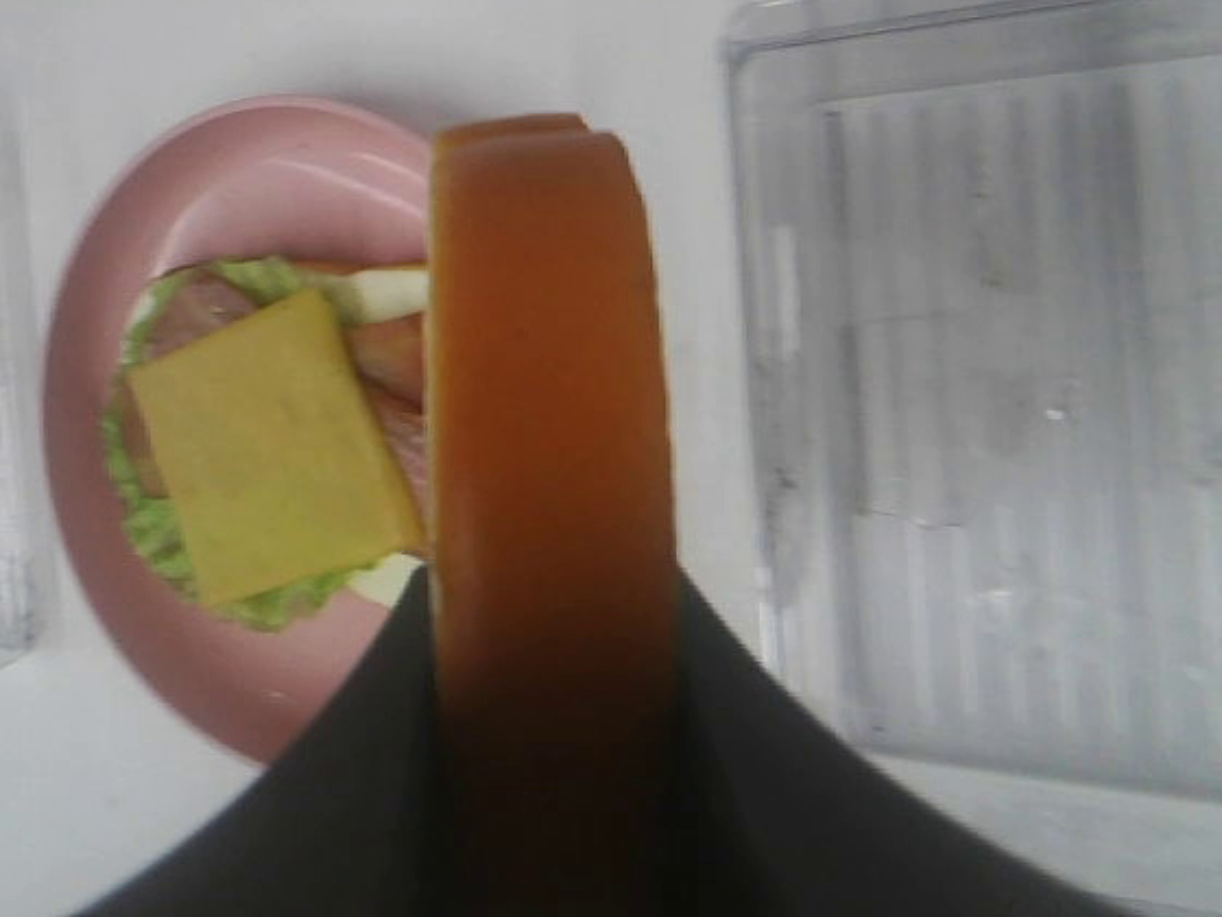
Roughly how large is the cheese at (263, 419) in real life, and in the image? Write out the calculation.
Real span ~ 7.9 cm
Edges: (232, 327), (315, 575)
Apparent span = sqrt((315 - 232)**2 + (575 - 327)**2) = 262 px
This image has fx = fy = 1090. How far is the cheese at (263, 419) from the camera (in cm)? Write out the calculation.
Depth = focal length * real span / apparent span = 1090 * 7.9 / 262 = 32.9 cm
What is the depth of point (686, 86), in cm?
30.5
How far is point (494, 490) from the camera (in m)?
0.08
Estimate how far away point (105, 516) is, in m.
0.38
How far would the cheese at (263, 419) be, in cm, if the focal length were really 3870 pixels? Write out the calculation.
Depth = focal length * real span / apparent span = 3870 * 7.9 / 262 = 116.7 cm
